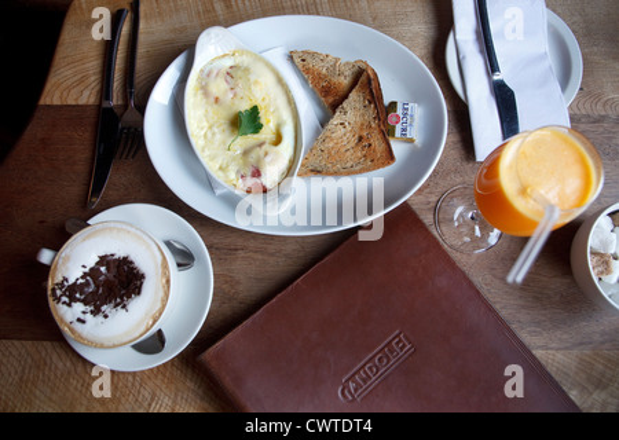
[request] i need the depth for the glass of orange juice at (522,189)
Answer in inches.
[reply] About 19.9 inches from the camera.
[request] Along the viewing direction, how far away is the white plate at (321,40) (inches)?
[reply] The camera is 24.0 inches from the white plate at (321,40).
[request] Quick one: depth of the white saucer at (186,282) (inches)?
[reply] Around 22.2 inches.
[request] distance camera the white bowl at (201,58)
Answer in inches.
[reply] Somewhere near 22.5 inches.
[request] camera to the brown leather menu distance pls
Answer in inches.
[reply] 22.5 inches or so.
